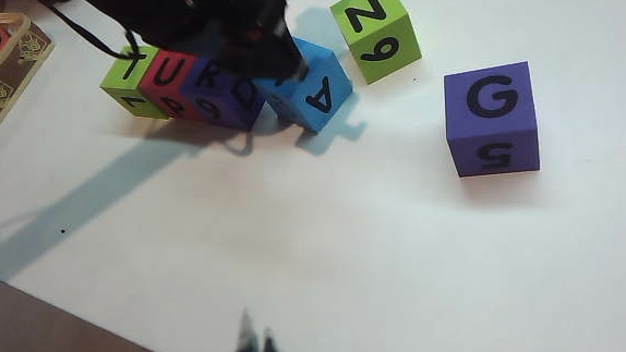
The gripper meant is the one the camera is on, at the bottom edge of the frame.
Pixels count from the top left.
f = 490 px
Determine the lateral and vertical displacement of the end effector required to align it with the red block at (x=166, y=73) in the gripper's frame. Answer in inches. left by 4.9 inches and down by 3.6 inches
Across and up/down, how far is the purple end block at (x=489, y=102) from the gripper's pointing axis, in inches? right by 4.6 inches and down by 2.0 inches
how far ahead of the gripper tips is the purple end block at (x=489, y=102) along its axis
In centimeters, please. around 21.5 centimeters
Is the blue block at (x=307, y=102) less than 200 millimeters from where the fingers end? no
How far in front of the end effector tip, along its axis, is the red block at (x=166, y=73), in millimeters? around 354 millimeters
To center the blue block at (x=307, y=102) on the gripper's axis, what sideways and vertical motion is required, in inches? right by 0.2 inches and down by 3.4 inches
